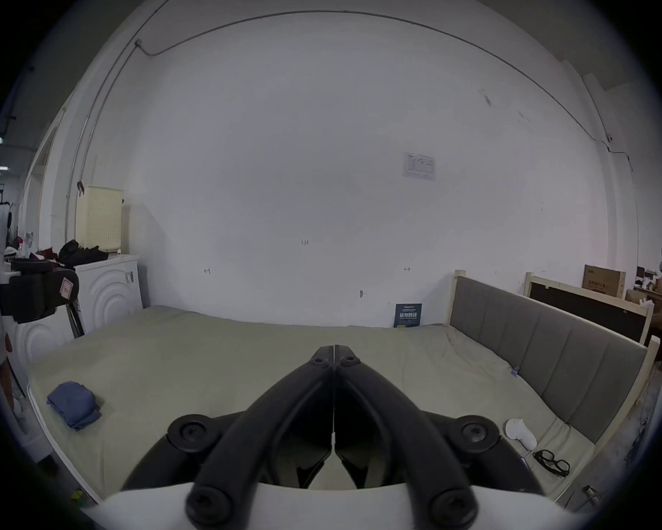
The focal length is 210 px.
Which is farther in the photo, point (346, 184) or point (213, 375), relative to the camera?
point (346, 184)

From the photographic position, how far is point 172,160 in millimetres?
1069

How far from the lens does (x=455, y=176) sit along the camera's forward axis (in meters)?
1.089

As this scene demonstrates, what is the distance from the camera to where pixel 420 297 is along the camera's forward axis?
1.177m

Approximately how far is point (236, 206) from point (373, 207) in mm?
810

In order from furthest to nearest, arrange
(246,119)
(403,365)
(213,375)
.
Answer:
(246,119) → (403,365) → (213,375)

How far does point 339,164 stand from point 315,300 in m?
0.798

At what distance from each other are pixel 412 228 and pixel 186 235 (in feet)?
4.726

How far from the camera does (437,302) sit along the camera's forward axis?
118.1cm

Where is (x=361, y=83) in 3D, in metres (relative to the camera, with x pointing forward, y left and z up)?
(1.009, -0.202, 1.215)

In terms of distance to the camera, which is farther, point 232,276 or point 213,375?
point 232,276

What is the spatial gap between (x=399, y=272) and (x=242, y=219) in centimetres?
97.8

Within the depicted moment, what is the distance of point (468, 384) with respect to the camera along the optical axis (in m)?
0.536

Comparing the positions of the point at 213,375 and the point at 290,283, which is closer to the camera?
the point at 213,375

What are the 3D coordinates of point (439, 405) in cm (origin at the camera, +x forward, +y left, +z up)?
(47.8, -33.1, -43.4)

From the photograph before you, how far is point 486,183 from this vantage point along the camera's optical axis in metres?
1.089

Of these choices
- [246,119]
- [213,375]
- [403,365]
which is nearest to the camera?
[213,375]

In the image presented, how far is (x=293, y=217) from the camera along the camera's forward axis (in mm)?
1123

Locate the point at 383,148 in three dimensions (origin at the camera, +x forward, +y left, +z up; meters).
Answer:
(1.074, -0.312, 0.693)

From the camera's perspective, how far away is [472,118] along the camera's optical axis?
102.3cm

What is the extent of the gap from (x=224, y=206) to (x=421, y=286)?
4.272ft

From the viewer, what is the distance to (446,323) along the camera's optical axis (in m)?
1.152

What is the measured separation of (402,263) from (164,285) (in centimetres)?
163.8
